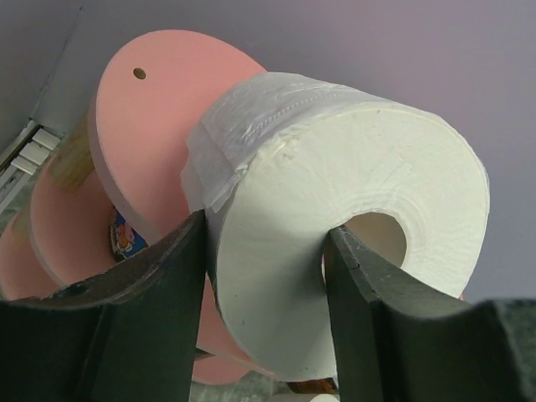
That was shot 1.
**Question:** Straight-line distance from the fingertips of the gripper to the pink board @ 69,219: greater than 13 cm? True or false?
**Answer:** true

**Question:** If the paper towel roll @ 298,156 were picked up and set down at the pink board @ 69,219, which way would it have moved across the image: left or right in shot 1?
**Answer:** left

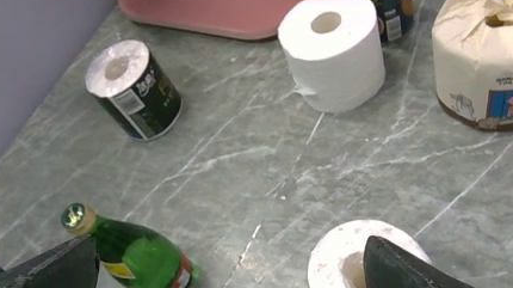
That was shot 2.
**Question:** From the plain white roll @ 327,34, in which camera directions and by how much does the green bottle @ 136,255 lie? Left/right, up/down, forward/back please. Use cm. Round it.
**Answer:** 20 cm to the left; 24 cm down; 6 cm back

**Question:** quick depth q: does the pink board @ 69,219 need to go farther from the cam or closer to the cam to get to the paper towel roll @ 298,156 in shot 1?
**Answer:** closer

